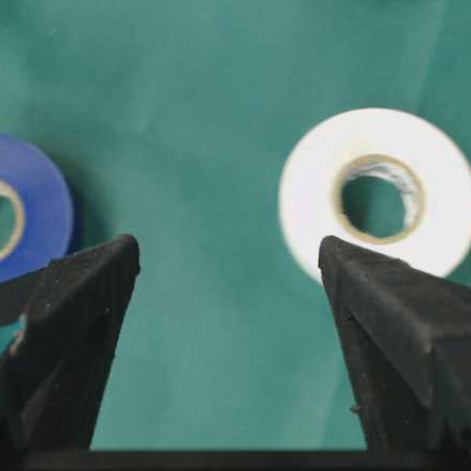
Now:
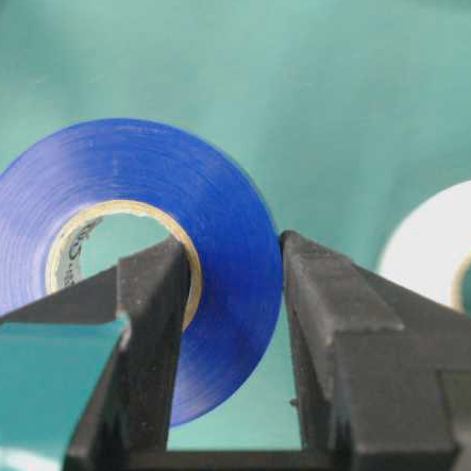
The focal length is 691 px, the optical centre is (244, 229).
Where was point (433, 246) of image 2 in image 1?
[321, 158]
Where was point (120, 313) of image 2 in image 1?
on the gripper
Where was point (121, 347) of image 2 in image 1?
on the gripper
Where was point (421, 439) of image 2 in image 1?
on the gripper
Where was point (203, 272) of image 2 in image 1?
moved
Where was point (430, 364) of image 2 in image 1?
on the gripper
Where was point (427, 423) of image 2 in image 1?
on the gripper
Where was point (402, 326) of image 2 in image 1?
on the gripper
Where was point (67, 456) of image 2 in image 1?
on the gripper
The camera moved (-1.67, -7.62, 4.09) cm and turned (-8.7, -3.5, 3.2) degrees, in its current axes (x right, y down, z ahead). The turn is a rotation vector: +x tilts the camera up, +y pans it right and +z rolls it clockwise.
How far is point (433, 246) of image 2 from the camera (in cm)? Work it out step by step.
In image 1: (321, 158)
Lens distortion: small
Corrected for the turn = (321, 158) rotated by (8.7, 3.5, -3.2) degrees = (360, 43)
Parallax in y = 43 - 246 = -203 px
Pixels from centre = 43 - 229 = -186 px
Depth = (focal length * move down - pixels from centre * move ahead) / parallax = (691 * (-7.62) - (-186) * 4.09) / (-203) = (-5265.42 - (-760.74)) / (-203) = -4504.68 / (-203) = 22.2 cm
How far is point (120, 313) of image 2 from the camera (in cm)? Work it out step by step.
In image 1: it moves with the camera, so can't triangulate
Depth ≈ 9.9 cm
